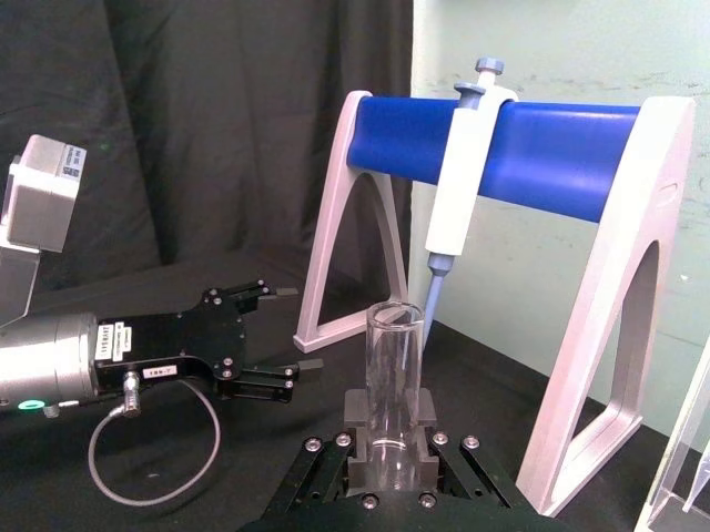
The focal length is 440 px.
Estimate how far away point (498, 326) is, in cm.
85.6
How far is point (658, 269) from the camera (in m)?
0.285
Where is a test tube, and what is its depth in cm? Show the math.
Pixel: (395, 324)
Opposite edges: (367, 396), (418, 396)
Size in the image = 418 - 367 = 51 px
Physical size ≈ 1.6 cm
Depth = focal length × physical size / size in the image = 440 × 1.6 / 51 = 13.8 cm
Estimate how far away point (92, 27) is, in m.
0.545
